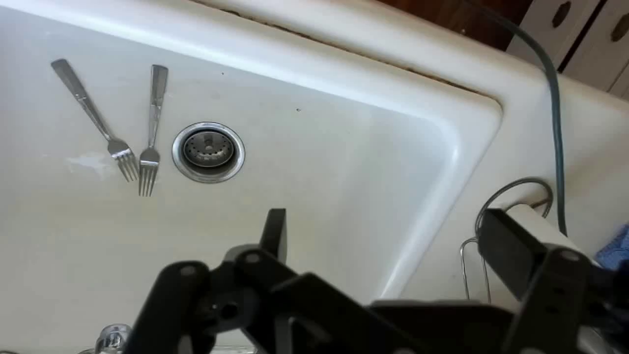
**Would rotating the camera to the left push the drain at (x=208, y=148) further from the centre of view?**
no

**If you counted objects on each side of the photo's vertical midline, which side's count, right or left, would include the drain?**
left

